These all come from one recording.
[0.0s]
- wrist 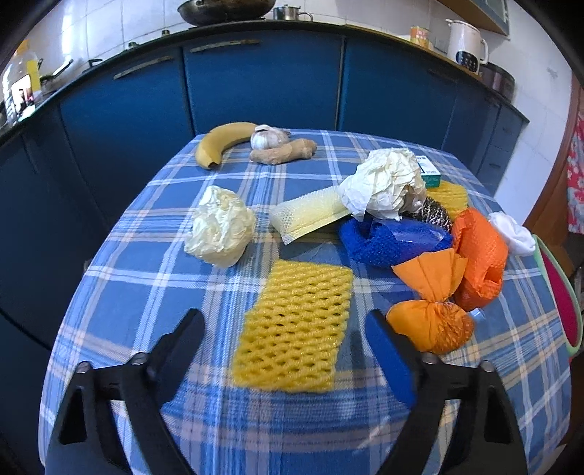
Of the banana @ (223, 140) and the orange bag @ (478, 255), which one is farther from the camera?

the banana

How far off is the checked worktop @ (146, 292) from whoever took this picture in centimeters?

15.0 cm

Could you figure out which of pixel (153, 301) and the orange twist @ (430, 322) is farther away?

pixel (153, 301)

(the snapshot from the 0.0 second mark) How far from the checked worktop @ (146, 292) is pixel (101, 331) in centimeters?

5.3 cm

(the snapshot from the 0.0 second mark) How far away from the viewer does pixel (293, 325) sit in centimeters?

12.4 cm

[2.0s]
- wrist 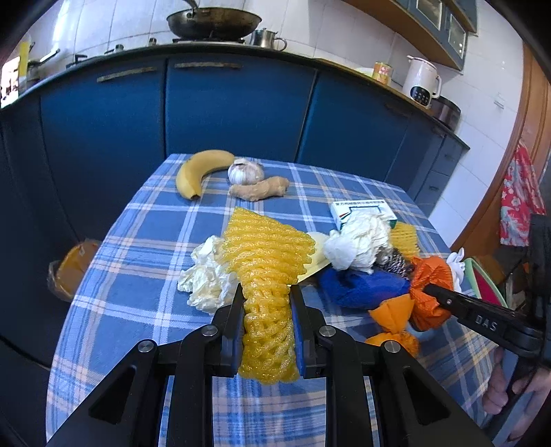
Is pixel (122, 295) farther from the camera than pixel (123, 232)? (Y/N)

N

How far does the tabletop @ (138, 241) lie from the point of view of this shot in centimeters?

20.5 cm

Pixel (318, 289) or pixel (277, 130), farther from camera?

pixel (277, 130)

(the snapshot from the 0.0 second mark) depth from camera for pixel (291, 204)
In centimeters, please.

17.8 cm

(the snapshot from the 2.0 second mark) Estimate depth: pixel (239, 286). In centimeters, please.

10.6 cm

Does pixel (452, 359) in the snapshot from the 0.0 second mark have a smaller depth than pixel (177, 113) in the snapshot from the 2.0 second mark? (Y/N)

Y

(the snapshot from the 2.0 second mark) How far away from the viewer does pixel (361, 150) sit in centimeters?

67.0 cm

